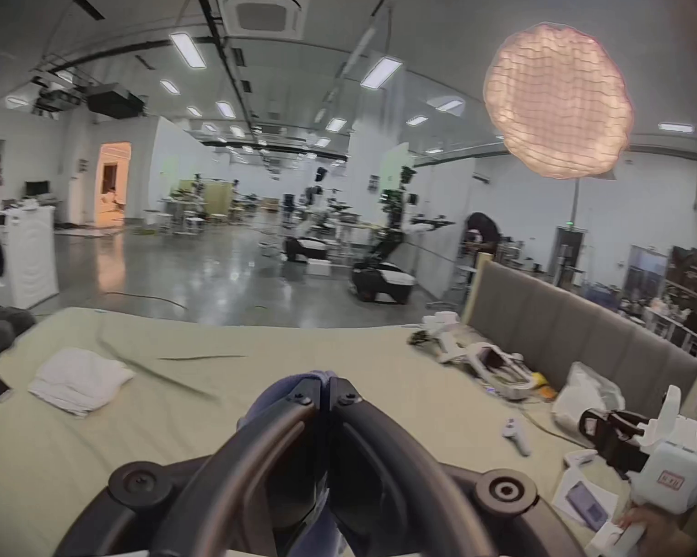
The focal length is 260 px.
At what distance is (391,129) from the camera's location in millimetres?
5439

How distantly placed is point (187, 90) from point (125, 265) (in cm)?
535.7

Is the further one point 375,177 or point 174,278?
point 375,177

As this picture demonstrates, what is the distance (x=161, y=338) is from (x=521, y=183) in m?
8.890

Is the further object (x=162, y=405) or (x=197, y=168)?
(x=197, y=168)

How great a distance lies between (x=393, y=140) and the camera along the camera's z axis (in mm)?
5514

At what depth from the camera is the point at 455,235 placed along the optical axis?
2.780 m

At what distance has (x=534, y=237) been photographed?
6.476 meters

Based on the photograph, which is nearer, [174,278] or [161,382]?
[161,382]

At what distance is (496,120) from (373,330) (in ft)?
4.331

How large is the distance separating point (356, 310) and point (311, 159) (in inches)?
218.94

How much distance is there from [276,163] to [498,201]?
705.1 centimetres

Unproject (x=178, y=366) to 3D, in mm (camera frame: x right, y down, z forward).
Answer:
(-479, 257, 607)

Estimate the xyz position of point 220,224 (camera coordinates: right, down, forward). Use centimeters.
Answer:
(-319.4, -135.8, 586.9)

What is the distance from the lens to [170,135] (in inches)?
194.73

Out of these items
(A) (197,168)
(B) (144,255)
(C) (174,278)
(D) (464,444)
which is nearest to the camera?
(D) (464,444)

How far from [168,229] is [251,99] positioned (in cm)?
449.8

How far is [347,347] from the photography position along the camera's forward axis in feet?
3.030

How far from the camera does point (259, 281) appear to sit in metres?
2.863

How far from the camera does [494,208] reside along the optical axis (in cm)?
765.0

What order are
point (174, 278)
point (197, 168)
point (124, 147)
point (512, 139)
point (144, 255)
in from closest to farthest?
point (512, 139) → point (174, 278) → point (144, 255) → point (124, 147) → point (197, 168)

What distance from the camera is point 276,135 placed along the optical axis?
6.563m

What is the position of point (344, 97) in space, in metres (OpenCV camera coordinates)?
(-0.015, -4.700, 5.661)
